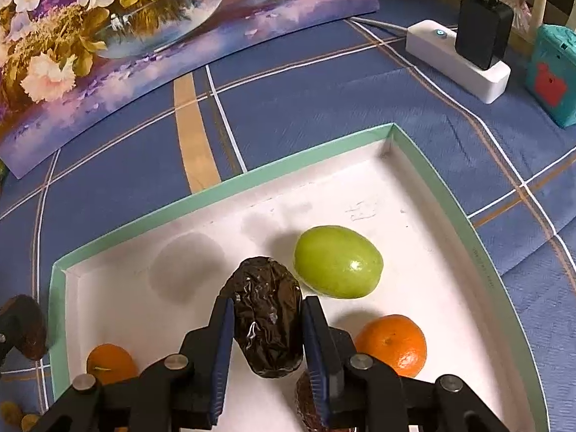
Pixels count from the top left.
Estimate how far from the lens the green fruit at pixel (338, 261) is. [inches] About 5.9 inches from the camera.
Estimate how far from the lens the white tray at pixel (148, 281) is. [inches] About 8.3 inches from the camera.
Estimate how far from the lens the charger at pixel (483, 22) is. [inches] About 6.3 inches from the camera.
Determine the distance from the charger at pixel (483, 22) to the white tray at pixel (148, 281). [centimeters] roughly 34.7 centimeters
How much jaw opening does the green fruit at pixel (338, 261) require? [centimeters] Around 4.8 centimeters, I'd say.
